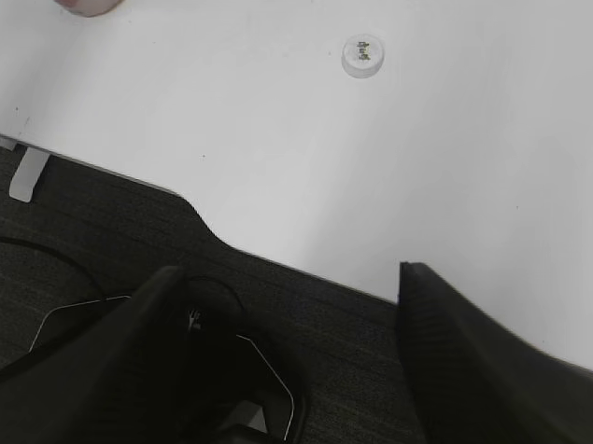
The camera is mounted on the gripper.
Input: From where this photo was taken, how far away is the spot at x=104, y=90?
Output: Somewhere near 34.8 centimeters.
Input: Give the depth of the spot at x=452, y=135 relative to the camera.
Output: Looks like 31.6 centimeters.
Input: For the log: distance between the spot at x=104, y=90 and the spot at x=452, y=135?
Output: Roughly 26.0 centimeters in a straight line.
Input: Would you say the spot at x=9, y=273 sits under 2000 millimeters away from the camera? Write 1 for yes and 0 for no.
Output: 1
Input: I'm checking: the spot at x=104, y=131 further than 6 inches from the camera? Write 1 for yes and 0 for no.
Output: 1
